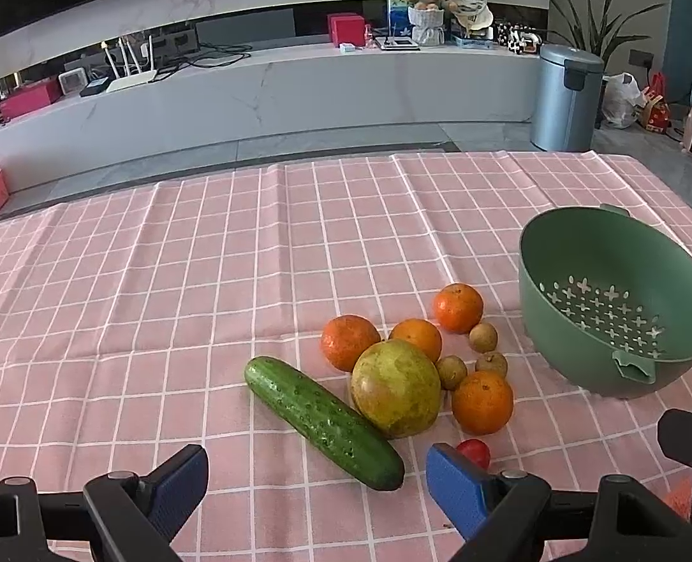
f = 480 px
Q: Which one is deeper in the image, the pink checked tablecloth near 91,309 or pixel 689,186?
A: pixel 689,186
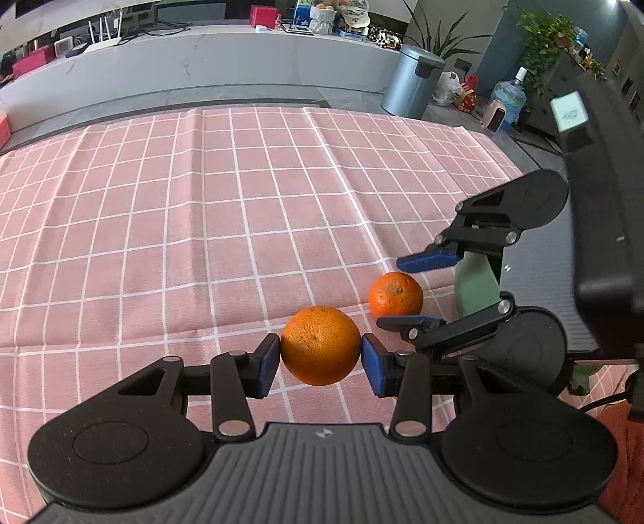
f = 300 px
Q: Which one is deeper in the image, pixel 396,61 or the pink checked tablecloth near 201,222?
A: pixel 396,61
